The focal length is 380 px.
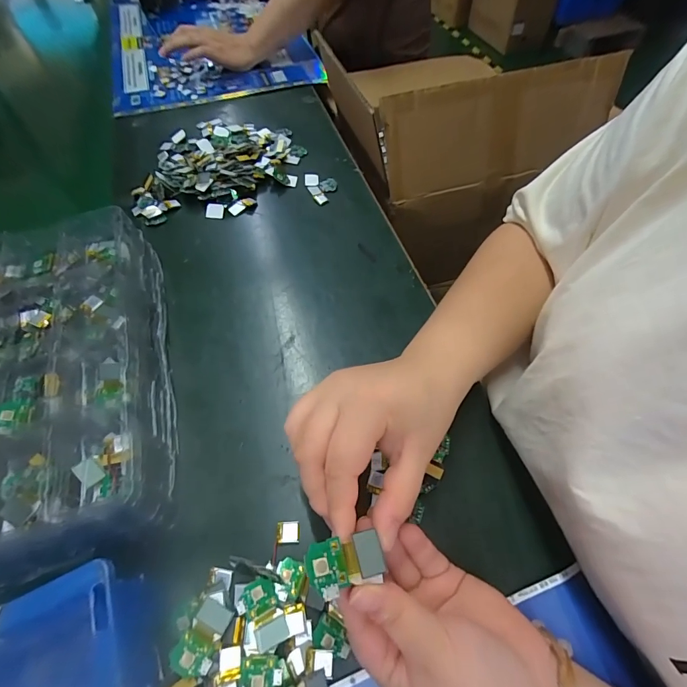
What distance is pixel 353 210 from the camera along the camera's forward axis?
496 mm

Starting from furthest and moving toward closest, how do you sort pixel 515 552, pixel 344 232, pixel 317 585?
pixel 344 232
pixel 515 552
pixel 317 585

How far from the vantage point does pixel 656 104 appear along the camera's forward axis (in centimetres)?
22.4

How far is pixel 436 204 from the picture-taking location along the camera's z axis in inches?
22.61

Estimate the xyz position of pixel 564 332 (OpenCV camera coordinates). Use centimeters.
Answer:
(14.0, -0.7, 23.9)

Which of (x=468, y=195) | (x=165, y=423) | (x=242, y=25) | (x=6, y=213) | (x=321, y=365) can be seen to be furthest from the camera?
(x=6, y=213)

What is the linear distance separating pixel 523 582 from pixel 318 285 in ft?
1.055

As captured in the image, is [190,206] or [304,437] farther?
[190,206]

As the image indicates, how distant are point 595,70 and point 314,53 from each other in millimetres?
496

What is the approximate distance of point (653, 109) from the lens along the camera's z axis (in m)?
0.225

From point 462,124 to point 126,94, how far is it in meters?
0.579

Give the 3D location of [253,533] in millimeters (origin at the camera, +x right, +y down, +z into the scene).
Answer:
(-68, 144, 285)

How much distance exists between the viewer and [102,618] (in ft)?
0.668

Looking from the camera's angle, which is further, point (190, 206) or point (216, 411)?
point (190, 206)

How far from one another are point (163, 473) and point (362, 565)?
0.554 feet

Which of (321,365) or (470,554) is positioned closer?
(470,554)

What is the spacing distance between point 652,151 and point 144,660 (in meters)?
0.445

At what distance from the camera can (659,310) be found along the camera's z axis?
18.9 cm

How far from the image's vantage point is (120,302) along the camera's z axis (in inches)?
13.82

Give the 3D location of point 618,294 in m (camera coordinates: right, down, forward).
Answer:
(0.157, -0.028, 0.214)

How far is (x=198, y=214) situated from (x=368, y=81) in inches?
21.83

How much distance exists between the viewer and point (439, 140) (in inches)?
21.91

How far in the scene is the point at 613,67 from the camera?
545mm
